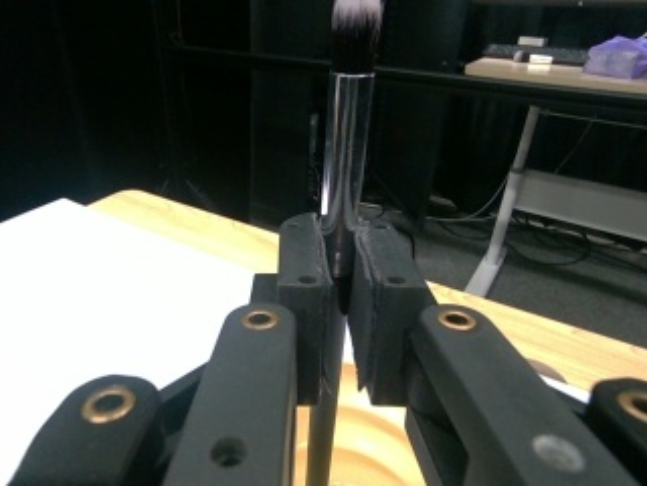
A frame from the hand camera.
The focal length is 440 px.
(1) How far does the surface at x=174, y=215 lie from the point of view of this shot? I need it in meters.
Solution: 0.537
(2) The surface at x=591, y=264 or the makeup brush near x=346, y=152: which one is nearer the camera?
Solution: makeup brush near x=346, y=152
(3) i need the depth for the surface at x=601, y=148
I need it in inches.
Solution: 54.3
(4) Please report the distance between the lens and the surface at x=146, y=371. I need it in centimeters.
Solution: 30.0
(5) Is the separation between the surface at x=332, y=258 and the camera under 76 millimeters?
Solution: No.
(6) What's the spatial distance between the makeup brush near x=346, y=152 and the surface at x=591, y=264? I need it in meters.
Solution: 1.937
